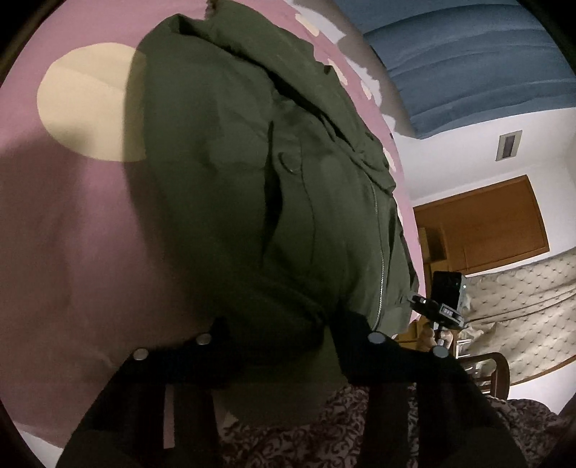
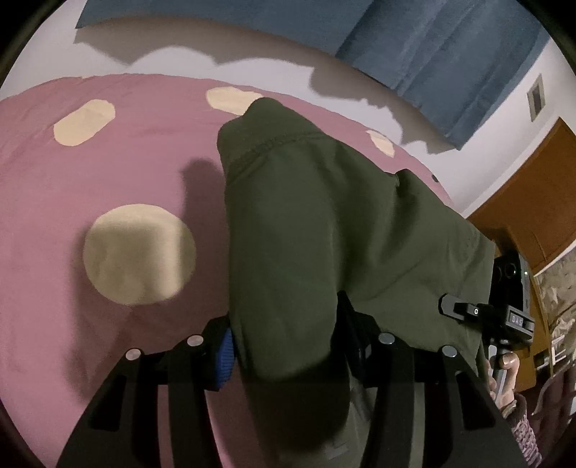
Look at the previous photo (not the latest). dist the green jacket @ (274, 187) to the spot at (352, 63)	102.5 centimetres
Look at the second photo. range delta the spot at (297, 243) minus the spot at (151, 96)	-12.4 centimetres
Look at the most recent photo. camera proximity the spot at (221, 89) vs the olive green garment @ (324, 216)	The olive green garment @ (324, 216)
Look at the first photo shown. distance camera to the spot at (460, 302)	32.5 centimetres
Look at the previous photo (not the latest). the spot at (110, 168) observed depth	7.8 centimetres
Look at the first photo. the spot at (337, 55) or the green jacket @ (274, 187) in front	The green jacket @ (274, 187)
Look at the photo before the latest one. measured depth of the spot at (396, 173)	74.4 centimetres
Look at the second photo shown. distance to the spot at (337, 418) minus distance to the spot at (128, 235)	-7.3 centimetres
